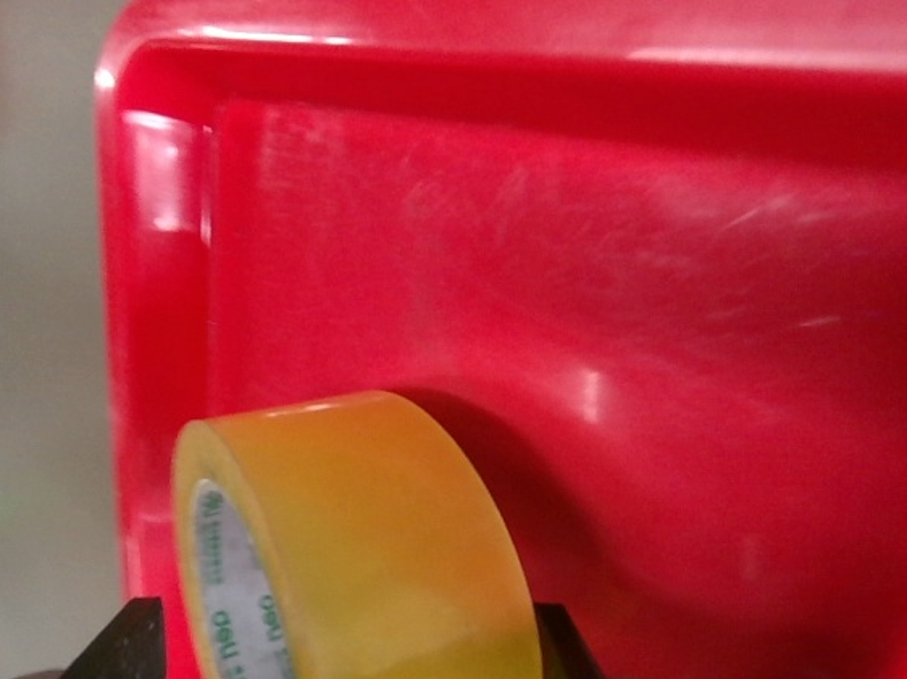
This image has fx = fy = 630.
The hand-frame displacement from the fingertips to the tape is 0.2 in to the right, 1.0 in up and 1.9 in back.
